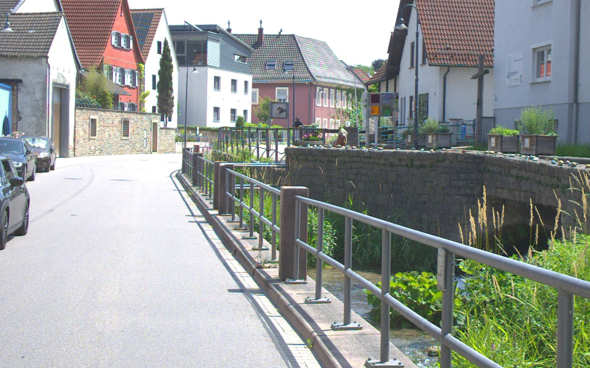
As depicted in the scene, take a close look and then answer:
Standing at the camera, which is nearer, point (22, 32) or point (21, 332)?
point (21, 332)

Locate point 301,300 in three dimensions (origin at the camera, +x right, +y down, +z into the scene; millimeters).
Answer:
(66, 1195, 11301)

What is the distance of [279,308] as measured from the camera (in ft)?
37.9

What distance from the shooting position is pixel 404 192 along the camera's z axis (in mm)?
20946

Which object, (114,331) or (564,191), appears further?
(564,191)

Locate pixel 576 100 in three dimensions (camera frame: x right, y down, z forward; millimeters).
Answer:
(9126, -2705, 35661)

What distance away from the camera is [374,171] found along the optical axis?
71.2 feet

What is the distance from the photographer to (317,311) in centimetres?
1055

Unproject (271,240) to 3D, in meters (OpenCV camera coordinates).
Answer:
(-0.35, 0.86, 16.84)

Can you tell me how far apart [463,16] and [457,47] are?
7.94 feet

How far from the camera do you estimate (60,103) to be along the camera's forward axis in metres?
59.7

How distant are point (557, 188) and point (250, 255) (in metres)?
4.67

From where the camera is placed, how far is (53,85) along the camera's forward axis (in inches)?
2326

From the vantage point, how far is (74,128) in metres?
63.6

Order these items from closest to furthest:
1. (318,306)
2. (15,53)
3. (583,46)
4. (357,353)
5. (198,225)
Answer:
(357,353) < (318,306) < (198,225) < (583,46) < (15,53)

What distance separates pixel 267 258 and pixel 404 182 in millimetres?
6811

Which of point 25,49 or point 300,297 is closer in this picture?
point 300,297

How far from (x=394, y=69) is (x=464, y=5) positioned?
40.1 ft

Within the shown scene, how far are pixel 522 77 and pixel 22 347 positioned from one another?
34.4 metres

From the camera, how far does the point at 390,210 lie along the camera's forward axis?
21286 mm

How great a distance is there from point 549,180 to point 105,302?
7902 mm

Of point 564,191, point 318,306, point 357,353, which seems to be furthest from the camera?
point 564,191

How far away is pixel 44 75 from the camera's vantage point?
194ft
